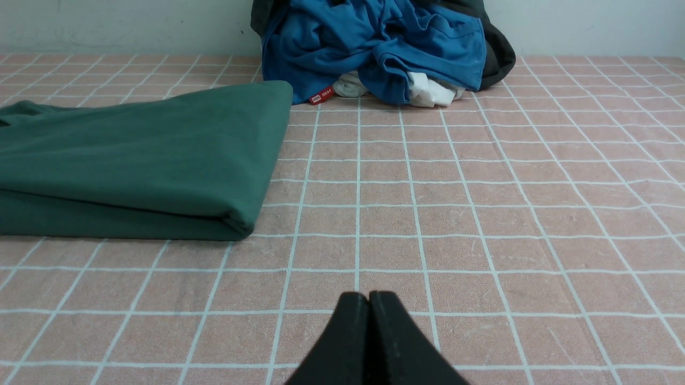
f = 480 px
depth from camera for the point at (576, 127)
Tell me briefly.
=> Its depth is about 54.2 cm.
Now determine: the point at (46, 119) or the point at (558, 228), which is farther from the camera? Tell me briefly.
=> The point at (46, 119), it's more distant.
Compute the depth of the point at (611, 186) in camera coordinates. Tell me briefly.
=> Maybe 44.1 cm.
Looking at this photo, what's the depth of the point at (223, 216)? Tell me briefly.
=> Close to 36.5 cm.
The point at (564, 256) is how far from the camera? Tell me briefly.
=> Its depth is about 36.5 cm.
distance the point at (564, 256) and the point at (46, 119)
Tell me briefly.
=> approx 48.4 cm
